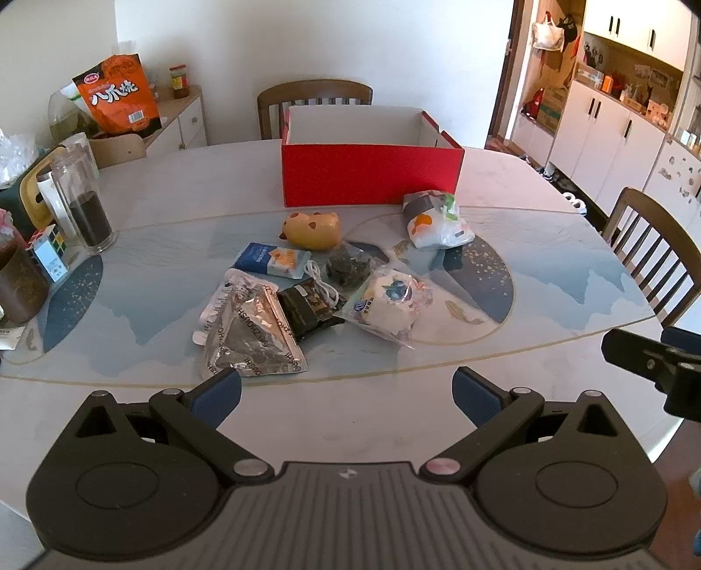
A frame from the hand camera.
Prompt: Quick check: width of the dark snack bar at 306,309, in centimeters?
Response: Approximately 4.4 centimeters.

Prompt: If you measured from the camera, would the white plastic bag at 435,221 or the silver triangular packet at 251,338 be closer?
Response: The silver triangular packet.

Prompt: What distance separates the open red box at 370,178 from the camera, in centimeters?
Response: Approximately 47.2 centimeters.

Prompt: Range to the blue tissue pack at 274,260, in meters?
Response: Approximately 0.395 meters.

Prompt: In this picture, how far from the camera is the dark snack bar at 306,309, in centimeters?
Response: Approximately 32.9 centimeters.

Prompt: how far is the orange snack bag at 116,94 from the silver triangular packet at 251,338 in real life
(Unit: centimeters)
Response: Approximately 74.7 centimeters.

